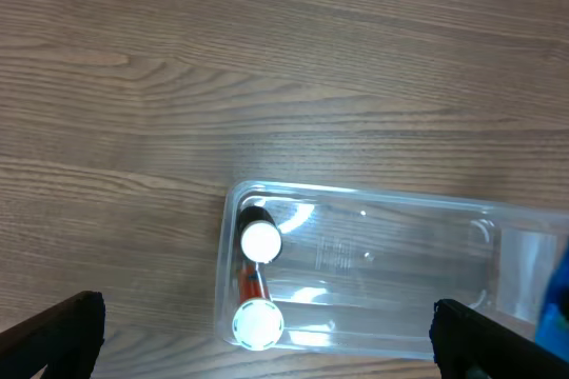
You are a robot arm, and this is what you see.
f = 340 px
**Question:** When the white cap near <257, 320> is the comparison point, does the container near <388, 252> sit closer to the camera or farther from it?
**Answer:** farther

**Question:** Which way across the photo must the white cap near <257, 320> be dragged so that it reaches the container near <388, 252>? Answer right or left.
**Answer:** right

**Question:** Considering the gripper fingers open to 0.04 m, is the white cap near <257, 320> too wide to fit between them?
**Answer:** no

